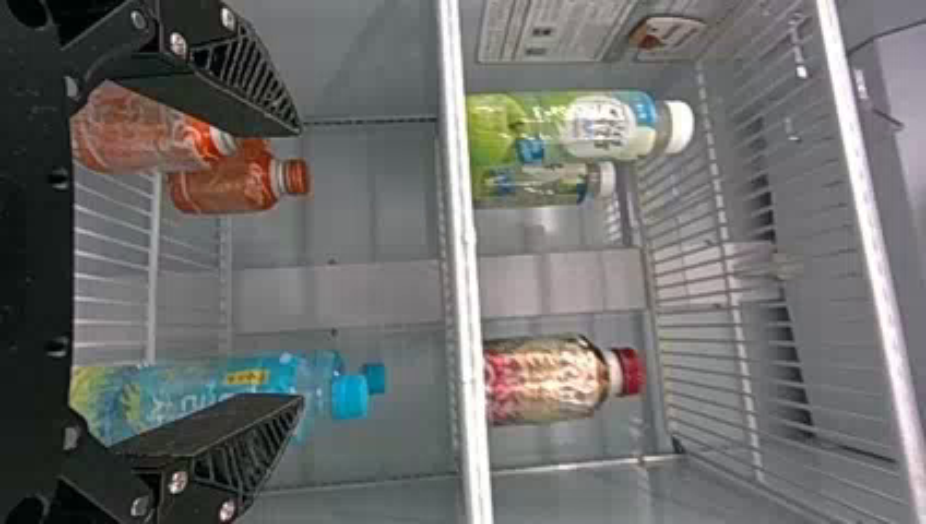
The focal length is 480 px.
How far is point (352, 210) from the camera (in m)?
0.657
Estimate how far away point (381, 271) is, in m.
0.631
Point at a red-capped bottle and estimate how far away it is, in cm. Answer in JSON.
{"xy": [553, 376], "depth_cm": 34.1}
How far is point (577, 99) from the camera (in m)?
0.345
